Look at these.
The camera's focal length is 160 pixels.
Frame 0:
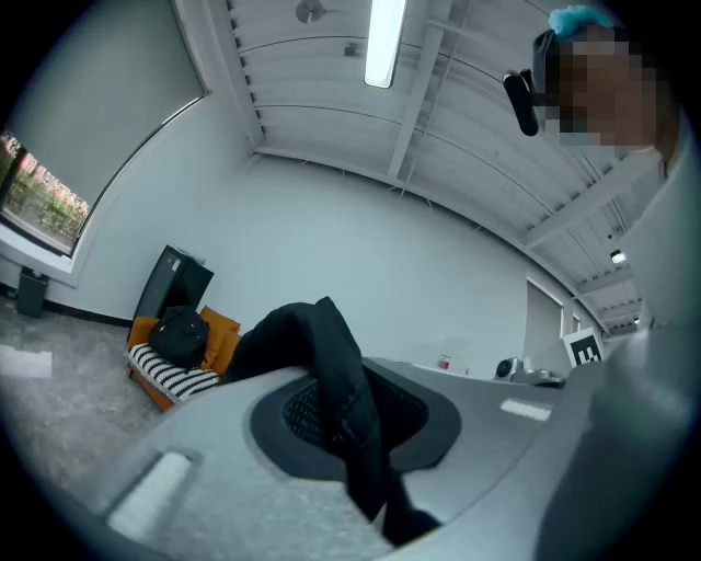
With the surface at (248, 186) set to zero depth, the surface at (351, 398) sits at -1.7 meters.
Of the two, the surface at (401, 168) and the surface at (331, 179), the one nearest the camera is the surface at (401, 168).
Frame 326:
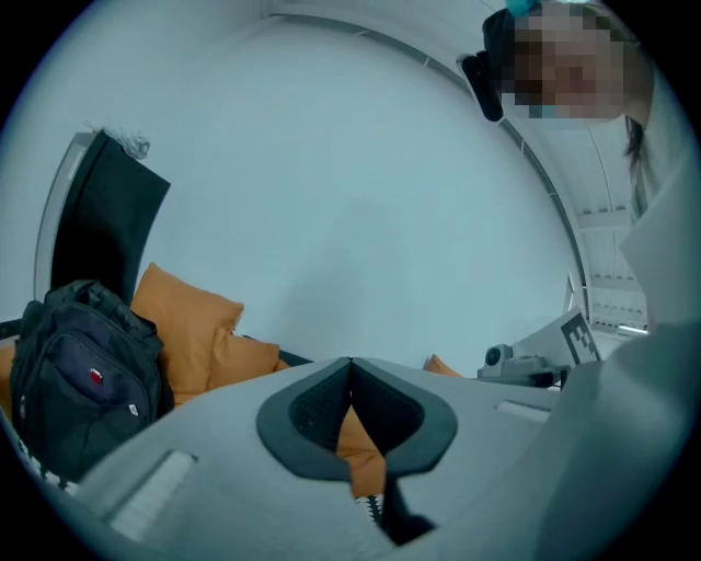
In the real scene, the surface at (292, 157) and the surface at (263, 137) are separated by 0.2 meters, point to point.
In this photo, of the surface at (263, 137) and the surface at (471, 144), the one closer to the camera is the surface at (263, 137).
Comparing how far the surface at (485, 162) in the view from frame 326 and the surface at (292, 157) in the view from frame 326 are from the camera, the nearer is the surface at (292, 157) in the view from frame 326.
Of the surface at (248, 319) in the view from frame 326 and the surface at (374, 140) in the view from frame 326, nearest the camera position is the surface at (248, 319) in the view from frame 326.
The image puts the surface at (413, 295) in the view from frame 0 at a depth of 1.5 meters.
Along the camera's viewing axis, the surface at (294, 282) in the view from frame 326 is 0.6 meters out.
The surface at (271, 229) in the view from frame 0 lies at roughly 1.6 meters from the camera.
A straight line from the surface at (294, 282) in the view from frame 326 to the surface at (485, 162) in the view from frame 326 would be 1.4 meters long.
